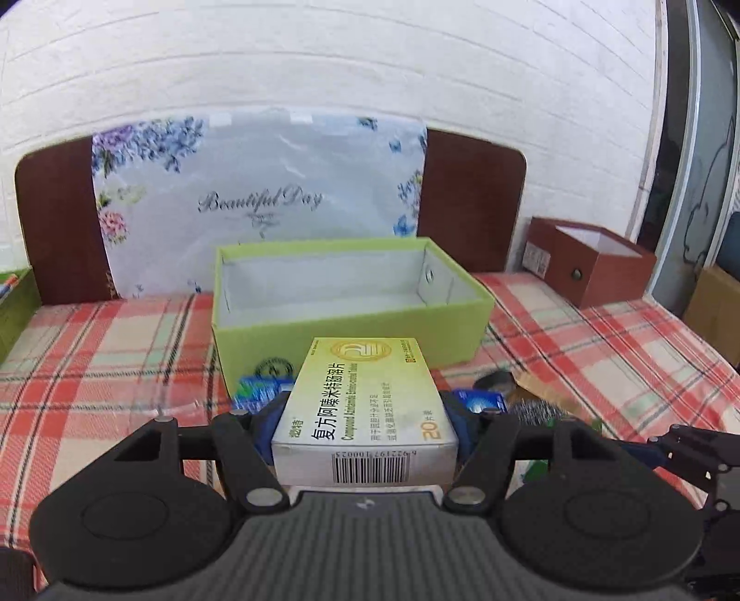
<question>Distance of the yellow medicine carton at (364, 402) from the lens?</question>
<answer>Maybe 0.125m.</answer>
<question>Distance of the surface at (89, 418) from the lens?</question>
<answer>Close to 0.245m.</answer>
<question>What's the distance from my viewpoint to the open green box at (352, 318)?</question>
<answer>About 0.289m.</answer>
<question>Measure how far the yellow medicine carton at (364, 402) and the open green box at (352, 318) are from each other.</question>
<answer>roughly 0.167m</answer>
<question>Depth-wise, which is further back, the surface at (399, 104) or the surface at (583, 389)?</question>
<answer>The surface at (399, 104), I'd say.</answer>
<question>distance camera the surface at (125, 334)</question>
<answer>It's 0.356m away.</answer>
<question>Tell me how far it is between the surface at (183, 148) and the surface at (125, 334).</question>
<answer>About 0.249m.</answer>
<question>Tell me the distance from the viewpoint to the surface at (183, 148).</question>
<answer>Approximately 0.361m.</answer>
